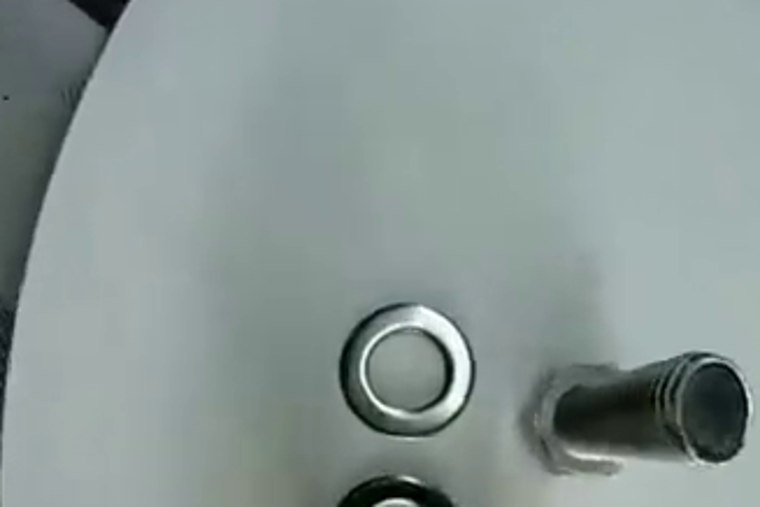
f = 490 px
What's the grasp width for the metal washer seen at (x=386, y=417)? 3.6cm
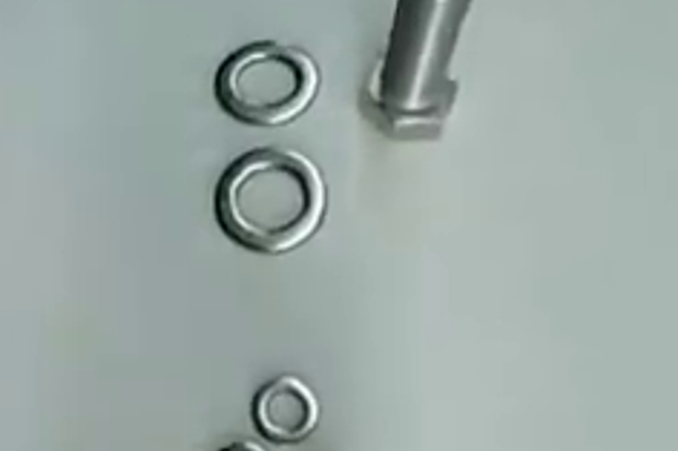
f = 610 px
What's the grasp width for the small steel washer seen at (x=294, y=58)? 3.6cm
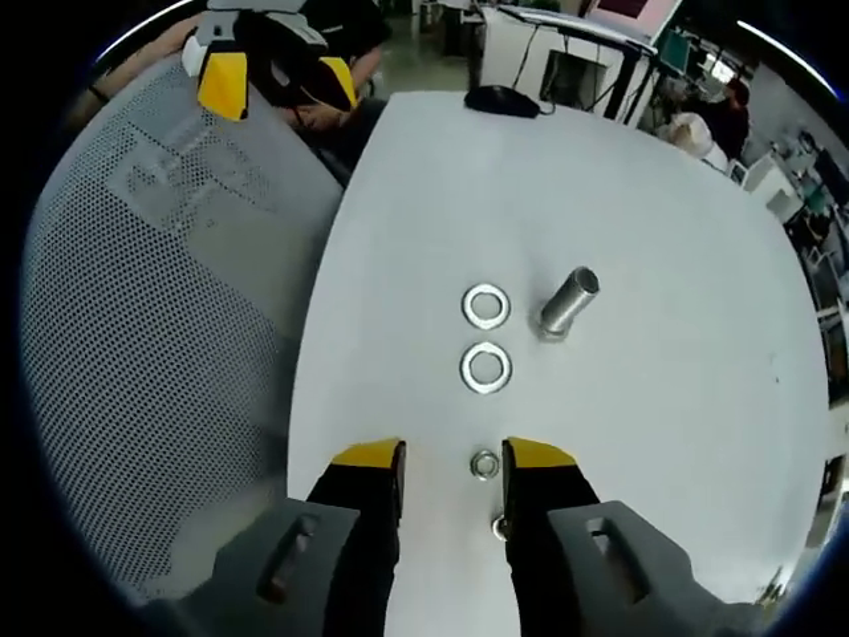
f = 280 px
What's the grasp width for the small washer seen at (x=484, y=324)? 3.6cm
